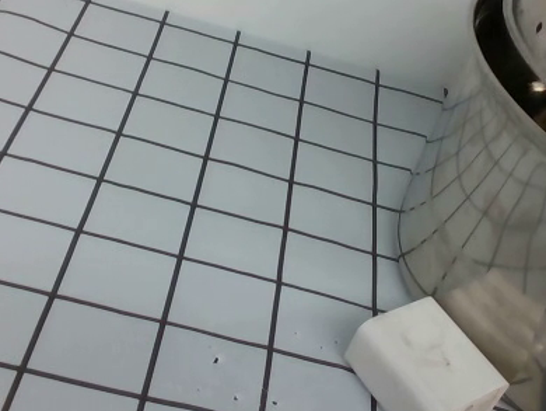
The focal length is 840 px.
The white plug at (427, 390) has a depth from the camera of 36 cm.
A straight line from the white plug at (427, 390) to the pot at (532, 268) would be 7 cm long.
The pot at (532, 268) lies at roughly 37 cm from the camera.
